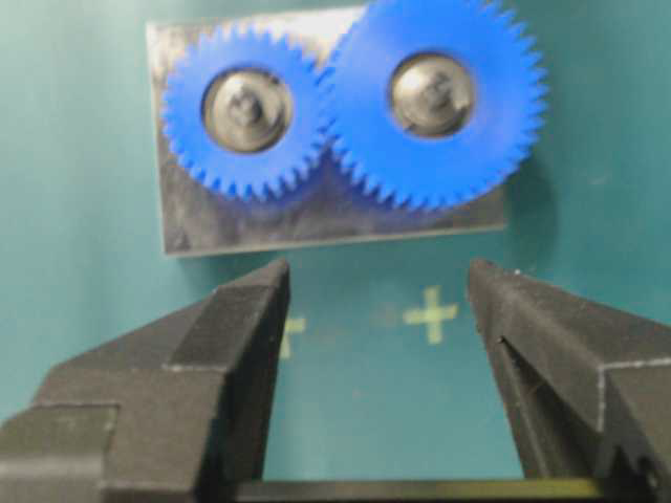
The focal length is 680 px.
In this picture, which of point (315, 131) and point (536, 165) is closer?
point (315, 131)

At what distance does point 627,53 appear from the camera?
0.333 meters

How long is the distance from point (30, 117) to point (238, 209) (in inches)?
4.48

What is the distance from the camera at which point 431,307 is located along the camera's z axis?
32.8cm

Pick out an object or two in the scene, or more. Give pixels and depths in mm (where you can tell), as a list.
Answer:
- similar grey ring (432, 93)
- grey washer (246, 109): 256 mm

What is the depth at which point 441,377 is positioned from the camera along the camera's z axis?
32.8cm

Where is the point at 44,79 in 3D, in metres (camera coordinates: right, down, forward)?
(-0.138, -0.088, 0.324)

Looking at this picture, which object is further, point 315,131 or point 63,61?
point 63,61

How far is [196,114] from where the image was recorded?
0.260 m

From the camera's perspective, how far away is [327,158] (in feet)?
0.983

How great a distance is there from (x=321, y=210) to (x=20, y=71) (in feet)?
0.526

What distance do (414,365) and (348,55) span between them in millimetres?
149

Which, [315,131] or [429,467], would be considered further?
[429,467]

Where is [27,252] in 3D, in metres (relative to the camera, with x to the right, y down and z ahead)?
(-0.145, -0.005, 0.323)

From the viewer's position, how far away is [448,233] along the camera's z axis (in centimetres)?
30.7

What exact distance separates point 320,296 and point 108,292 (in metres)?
0.101

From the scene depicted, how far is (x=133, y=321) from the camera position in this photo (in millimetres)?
324

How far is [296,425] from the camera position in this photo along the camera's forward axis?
0.325 meters
